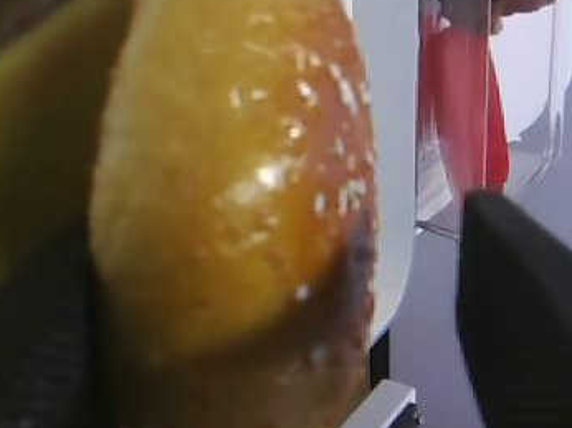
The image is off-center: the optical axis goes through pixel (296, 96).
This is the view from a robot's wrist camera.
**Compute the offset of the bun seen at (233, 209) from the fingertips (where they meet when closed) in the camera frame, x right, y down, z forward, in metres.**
(-0.008, -0.015, -0.028)

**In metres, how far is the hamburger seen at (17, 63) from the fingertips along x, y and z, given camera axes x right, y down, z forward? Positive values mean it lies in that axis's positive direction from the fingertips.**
(-0.042, -0.033, -0.002)

